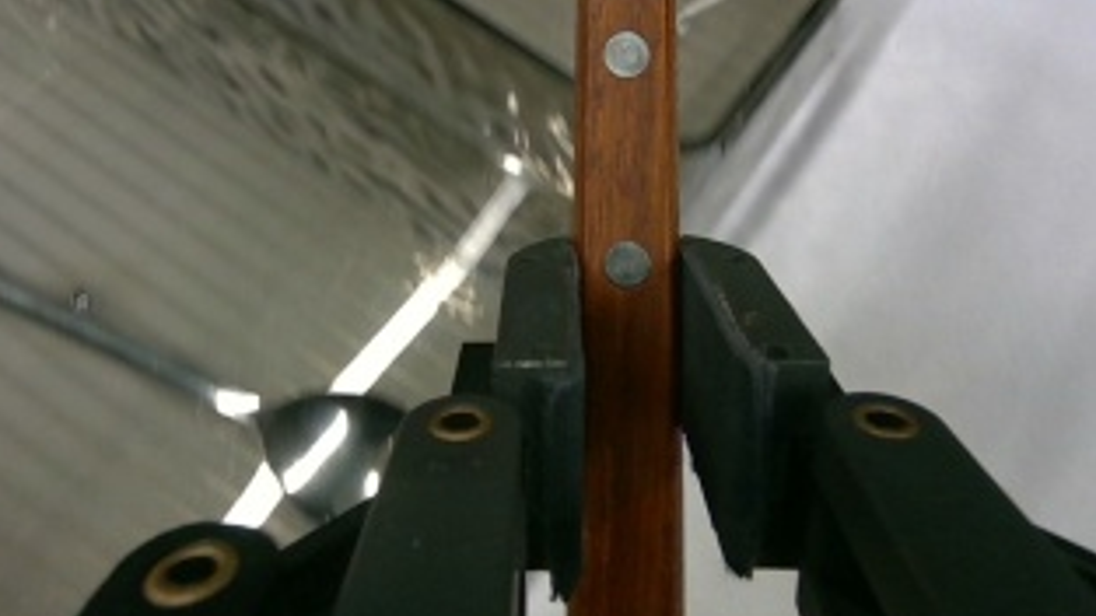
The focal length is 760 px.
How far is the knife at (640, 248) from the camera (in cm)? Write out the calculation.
Actual size ≈ 1.2 cm
Edge pixels: (579, 248), (677, 248)
Size in the image = 677 - 579 = 98 px
Distance from the camera = focal length × actual size / size in the image = 760 × 1.2 / 98 = 9.3 cm
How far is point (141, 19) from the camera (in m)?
0.25
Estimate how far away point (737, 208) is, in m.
0.25
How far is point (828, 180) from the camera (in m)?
0.26
